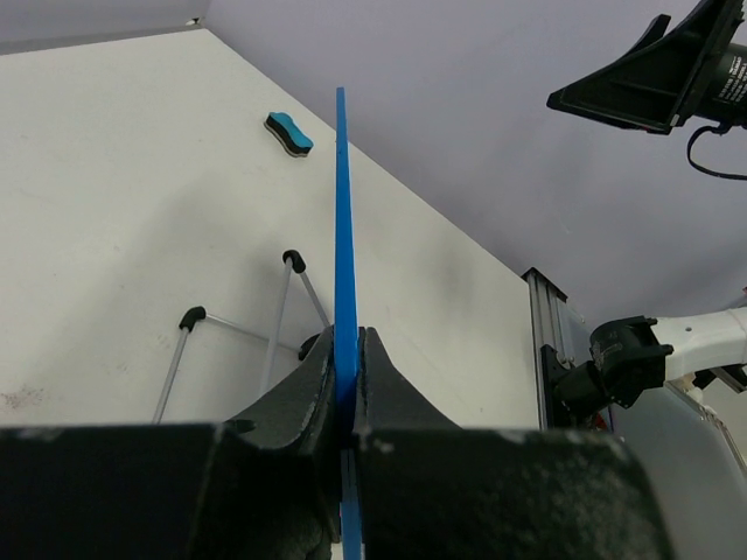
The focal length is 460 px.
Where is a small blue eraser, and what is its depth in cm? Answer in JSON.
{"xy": [278, 123], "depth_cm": 63.2}
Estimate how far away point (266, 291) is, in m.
0.442
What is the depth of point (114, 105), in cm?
48.3
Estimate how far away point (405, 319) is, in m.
0.547
